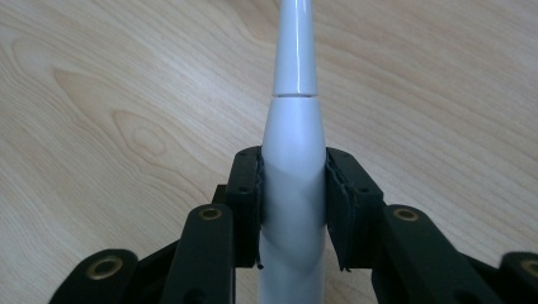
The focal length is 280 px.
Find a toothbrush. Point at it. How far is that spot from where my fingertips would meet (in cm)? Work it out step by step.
Where the fingertips would meet: pixel (290, 167), depth ≈ 11.2 cm
Toothbrush: pixel (292, 238), depth ≈ 8.9 cm
Ahead = object depth - fingertip depth = 8.9 - 11.2 = -2.3 cm
Right of the fingertips ≈ -0.1 cm
Down from the fingertips ≈ 2.2 cm
Distance = sqrt(ahead^2 + right^2 + down^2) = sqrt((-2.3)^2 + (-0.1)^2 + 2.2^2) = 3.2 cm
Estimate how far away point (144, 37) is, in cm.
18.6
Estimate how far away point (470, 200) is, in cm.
14.8
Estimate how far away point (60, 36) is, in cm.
19.2
